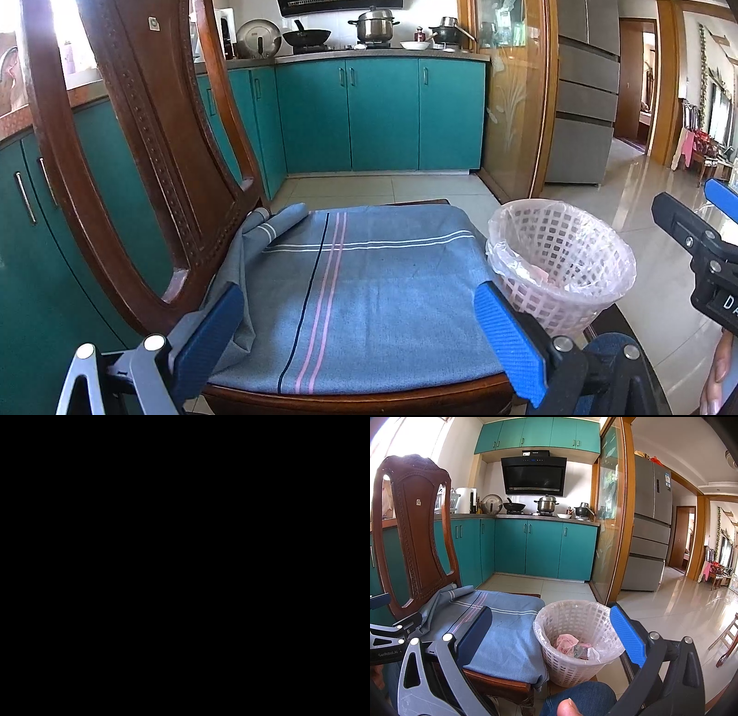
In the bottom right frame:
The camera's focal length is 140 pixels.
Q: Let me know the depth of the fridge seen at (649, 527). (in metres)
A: about 1.40 m
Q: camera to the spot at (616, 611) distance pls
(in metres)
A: about 0.10 m
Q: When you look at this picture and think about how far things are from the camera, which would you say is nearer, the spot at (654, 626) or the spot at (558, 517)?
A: the spot at (654, 626)
